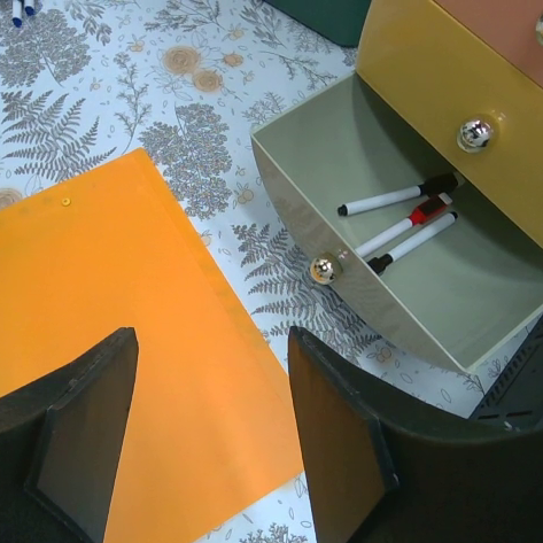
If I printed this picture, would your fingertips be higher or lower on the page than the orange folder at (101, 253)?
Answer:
lower
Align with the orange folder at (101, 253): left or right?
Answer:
left
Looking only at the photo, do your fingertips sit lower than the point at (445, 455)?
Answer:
no
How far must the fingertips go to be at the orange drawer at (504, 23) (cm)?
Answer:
approx. 22.9 cm
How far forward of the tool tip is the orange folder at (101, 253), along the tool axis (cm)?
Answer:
approx. 18.7 cm
